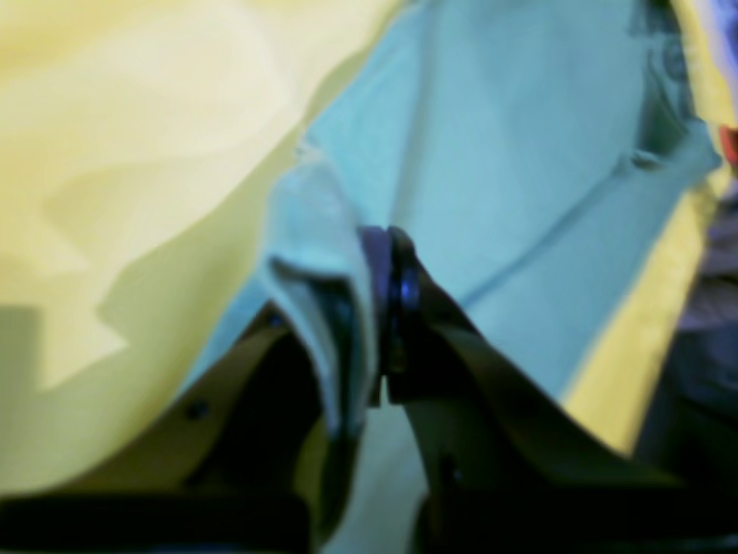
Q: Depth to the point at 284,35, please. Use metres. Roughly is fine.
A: About 0.17 metres from the camera.
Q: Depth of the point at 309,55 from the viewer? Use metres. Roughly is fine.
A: Roughly 0.18 metres from the viewpoint.
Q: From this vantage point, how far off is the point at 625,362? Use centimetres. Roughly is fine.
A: About 35 centimetres from the camera.
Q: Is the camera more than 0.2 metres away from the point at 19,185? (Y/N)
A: N.
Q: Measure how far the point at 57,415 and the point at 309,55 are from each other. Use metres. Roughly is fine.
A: About 0.16 metres, straight-line.
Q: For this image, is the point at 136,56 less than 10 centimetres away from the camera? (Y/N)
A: N.
